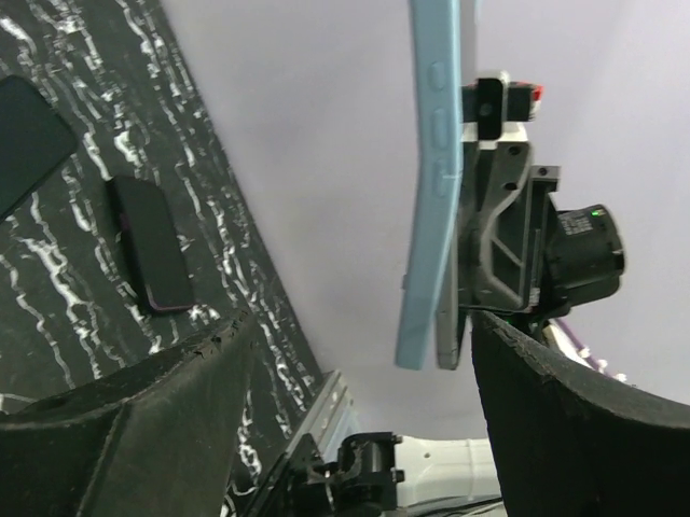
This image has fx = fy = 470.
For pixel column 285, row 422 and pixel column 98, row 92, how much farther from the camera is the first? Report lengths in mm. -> From the camera, pixel column 285, row 422 is more distant than pixel column 98, row 92 by 113 millimetres.
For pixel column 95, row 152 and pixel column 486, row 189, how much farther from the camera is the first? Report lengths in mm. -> From the camera, pixel column 95, row 152 is more distant than pixel column 486, row 189 by 239 millimetres.
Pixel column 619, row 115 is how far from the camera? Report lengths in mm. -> The camera's distance to pixel column 619, row 115 comes out to 647 millimetres.
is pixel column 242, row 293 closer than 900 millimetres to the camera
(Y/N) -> Y.
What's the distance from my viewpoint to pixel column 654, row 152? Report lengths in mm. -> The distance between the lens and pixel column 654, row 152 is 646 millimetres.
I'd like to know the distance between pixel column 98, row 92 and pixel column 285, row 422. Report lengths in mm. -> The straight-line distance between pixel column 98, row 92 and pixel column 285, row 422 is 464 millimetres.
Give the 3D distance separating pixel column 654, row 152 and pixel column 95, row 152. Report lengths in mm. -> The actual distance between pixel column 654, row 152 and pixel column 95, row 152 is close to 721 millimetres.
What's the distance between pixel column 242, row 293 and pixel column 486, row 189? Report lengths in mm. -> A straight line from pixel column 242, row 293 to pixel column 486, row 189 would be 469 millimetres long.
